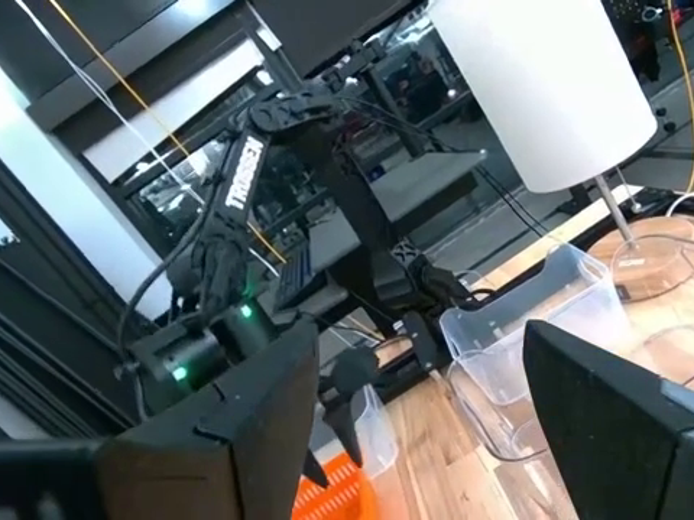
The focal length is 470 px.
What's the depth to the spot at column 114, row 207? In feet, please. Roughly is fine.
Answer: 11 feet
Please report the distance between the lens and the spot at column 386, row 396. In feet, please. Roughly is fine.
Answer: 2 feet
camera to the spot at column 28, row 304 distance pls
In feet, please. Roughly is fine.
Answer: 9 feet
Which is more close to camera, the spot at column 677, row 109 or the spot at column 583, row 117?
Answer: The spot at column 583, row 117
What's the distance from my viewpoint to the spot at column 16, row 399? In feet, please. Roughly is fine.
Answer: 8 feet
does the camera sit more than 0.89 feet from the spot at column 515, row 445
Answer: Yes
